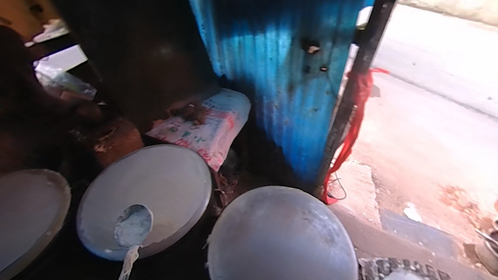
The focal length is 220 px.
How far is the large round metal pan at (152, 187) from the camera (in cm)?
67.0
